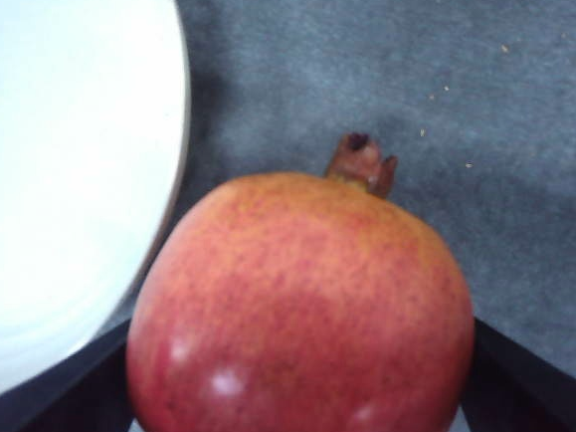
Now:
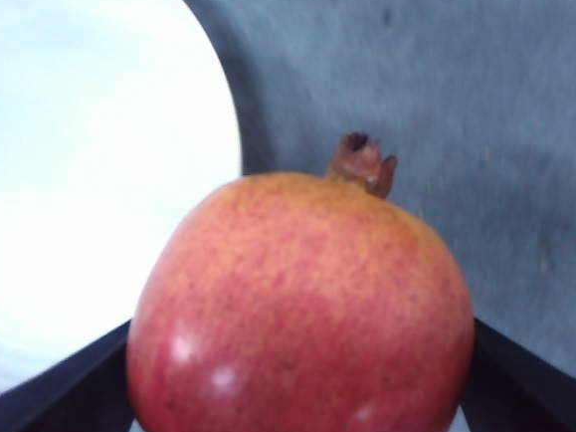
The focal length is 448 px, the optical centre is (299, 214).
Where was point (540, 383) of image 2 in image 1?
on the gripper
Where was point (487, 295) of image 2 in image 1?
[510, 228]
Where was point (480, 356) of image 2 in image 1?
on the gripper
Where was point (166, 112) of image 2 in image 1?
[100, 31]
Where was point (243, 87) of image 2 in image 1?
out of view
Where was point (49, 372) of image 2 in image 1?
on the gripper
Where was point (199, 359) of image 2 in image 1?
moved
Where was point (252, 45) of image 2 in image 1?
out of view
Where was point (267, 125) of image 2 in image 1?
[223, 37]
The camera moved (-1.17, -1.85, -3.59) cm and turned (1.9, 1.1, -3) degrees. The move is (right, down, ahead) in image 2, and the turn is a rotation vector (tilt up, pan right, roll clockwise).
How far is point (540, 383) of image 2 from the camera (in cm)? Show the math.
In image 1: it moves with the camera, so can't triangulate
Estimated depth ≈ 8.0 cm
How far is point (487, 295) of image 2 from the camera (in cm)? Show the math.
In image 1: (510, 228)
Lens distortion: small
Without the rotation = (510, 228) rotated by (-1.9, -1.1, 3) degrees = (499, 253)
Parallax in y = 253 - 295 = -42 px
Pixels from centre = 253 - 214 = 39 px
Depth = (focal length * move down - pixels from centre * move ahead) / parallax = (448 * (-1.85) - 39 * (-3.59)) / (-42) = (-828.8 - (-140.01)) / (-42) = -688.79 / (-42) = 16.4 cm
